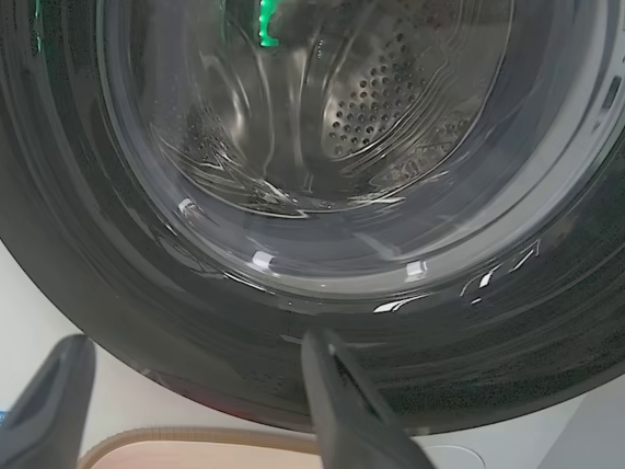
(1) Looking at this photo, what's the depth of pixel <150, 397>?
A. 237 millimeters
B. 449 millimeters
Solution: B.
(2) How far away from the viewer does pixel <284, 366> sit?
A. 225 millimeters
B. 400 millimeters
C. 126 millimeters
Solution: B.
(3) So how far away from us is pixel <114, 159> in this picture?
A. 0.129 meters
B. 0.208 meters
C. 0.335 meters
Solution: C.
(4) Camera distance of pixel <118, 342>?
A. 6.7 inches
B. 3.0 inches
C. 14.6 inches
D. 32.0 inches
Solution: C.
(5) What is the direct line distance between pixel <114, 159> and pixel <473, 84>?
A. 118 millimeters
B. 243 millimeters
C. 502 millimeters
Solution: B.
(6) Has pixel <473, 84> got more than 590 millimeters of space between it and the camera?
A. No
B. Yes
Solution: A.
